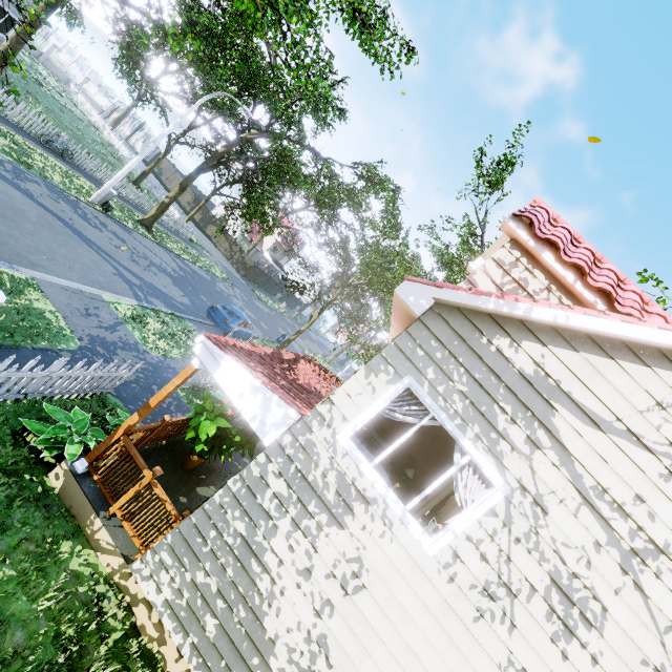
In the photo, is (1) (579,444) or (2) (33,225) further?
(2) (33,225)

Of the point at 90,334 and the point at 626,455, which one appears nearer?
the point at 626,455

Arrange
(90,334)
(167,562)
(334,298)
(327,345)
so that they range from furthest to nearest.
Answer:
(327,345) > (334,298) > (90,334) > (167,562)

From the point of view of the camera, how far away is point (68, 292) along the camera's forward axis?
9.85 meters

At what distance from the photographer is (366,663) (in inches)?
177

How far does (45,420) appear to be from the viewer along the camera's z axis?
20.4 ft

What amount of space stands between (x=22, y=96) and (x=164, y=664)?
26.9 meters

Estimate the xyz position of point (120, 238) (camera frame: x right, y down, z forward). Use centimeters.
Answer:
(-1051, -473, 1636)

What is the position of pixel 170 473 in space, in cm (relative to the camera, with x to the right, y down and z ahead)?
(-353, 292, 717)

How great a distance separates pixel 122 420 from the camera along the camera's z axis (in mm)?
7066

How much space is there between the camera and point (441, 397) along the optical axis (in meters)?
4.71

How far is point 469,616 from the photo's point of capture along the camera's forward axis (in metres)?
4.37

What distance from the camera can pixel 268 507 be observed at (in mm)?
4883

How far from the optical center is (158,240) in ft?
70.1

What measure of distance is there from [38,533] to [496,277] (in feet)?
24.9

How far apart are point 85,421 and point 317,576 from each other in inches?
188

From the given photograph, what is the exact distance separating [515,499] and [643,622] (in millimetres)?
1956

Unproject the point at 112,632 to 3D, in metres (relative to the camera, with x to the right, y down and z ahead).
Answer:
(-3.09, 4.11, 4.66)

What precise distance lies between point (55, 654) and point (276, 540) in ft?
9.16

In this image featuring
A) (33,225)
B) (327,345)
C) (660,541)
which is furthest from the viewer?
(327,345)

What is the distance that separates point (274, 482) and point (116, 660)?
9.68 ft

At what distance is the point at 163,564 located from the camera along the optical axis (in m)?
5.03
